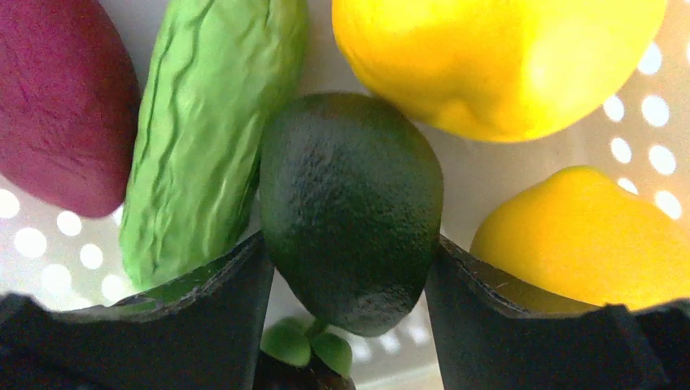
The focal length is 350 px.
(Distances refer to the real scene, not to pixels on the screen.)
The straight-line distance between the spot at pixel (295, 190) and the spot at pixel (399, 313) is 5 centimeters.
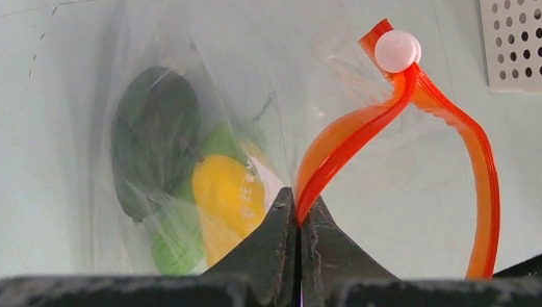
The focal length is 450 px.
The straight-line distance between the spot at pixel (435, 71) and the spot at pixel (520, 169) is 14 centimeters.
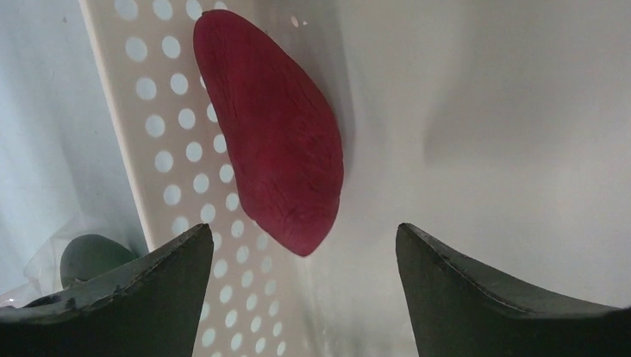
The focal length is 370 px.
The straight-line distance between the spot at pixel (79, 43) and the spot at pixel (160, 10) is 18 centimeters.
